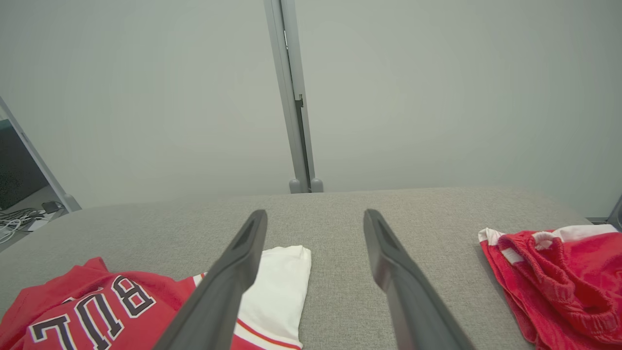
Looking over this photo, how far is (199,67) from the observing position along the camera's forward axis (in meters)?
0.655

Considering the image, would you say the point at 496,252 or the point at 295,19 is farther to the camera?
the point at 295,19

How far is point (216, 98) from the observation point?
0.696 m

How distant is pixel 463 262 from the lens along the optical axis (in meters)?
0.279

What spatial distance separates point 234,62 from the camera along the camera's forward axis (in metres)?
0.639

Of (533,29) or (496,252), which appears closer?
(496,252)

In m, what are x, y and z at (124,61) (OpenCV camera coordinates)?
(-0.533, -0.384, 0.667)

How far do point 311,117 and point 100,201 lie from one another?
3.107ft

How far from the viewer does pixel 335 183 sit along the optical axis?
80.2 cm

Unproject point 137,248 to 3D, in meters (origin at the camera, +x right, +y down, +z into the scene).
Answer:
(-0.272, 0.083, 0.373)

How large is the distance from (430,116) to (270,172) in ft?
1.669

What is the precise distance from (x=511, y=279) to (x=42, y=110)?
51.01 inches

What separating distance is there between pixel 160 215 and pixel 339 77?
1.761 ft

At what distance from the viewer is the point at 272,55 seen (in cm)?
62.0

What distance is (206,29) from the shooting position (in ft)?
1.978

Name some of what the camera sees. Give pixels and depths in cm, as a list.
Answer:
- jersey (111, 306): 21.2 cm

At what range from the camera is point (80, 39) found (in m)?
0.643

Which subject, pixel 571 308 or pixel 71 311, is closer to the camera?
pixel 571 308
